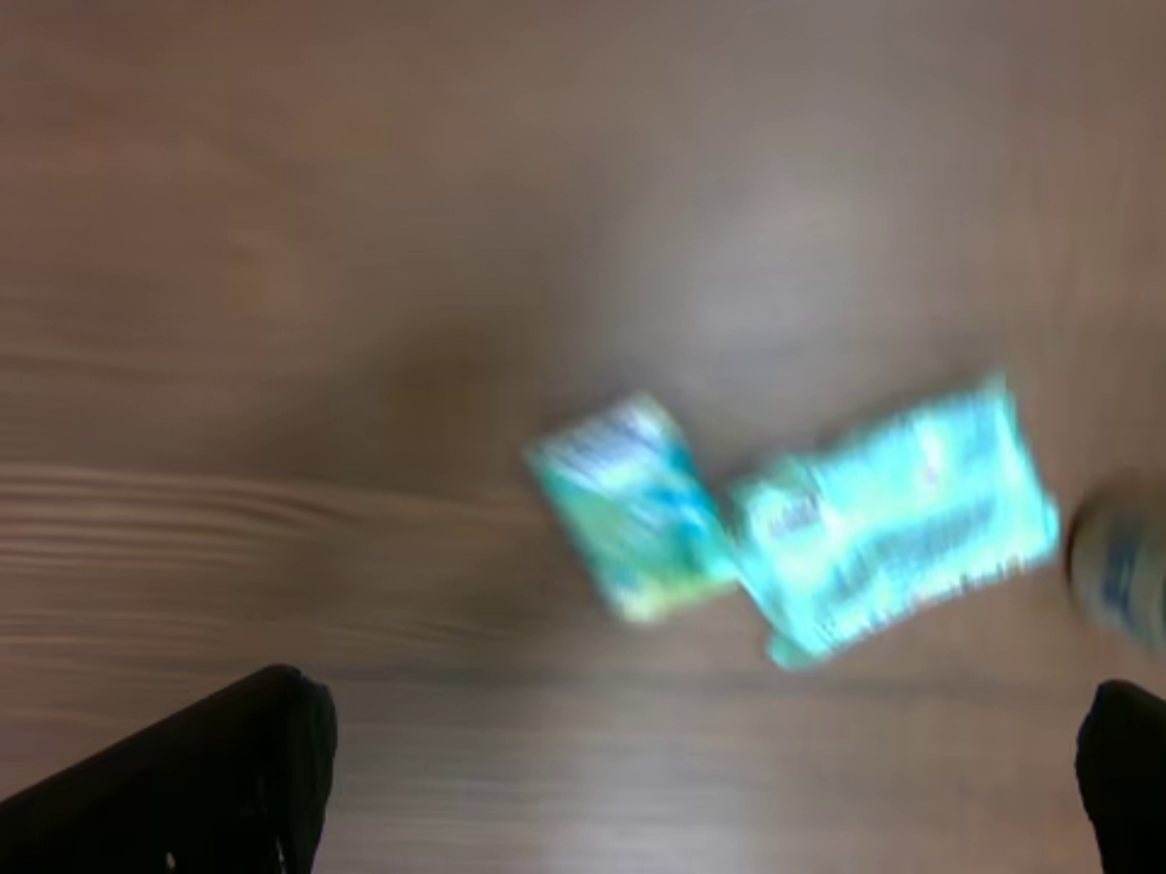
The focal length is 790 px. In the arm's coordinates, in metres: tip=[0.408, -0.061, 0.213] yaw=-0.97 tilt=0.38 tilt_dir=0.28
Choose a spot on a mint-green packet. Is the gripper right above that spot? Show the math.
Mint-green packet: at (610, 464)
Going straight down, the gripper lands at: (627, 484)
Error right in the image ≈ -0.006 m
Error up in the image ≈ 0.008 m
Image right, in the arm's axes = (cos(yaw), sin(yaw)) = (cos(-0.97), sin(-0.97)) = (0.565, -0.825)
Image up, in the arm's axes = (-sin(yaw), cos(yaw)) = (0.825, 0.565)
Move = error right · image right + error up · image up = -0.006 · (0.565, -0.825) + 0.008 · (0.825, 0.565) = (0.003, 0.009) m
Target = tip + move = (0.408, -0.061) + (0.003, 0.009) = (0.411, -0.052) m
Length of the move = √(0.003² + 0.009²) = 0.009 m
Lined up (within 0.02 m)? 0.009 < 0.02, so yes
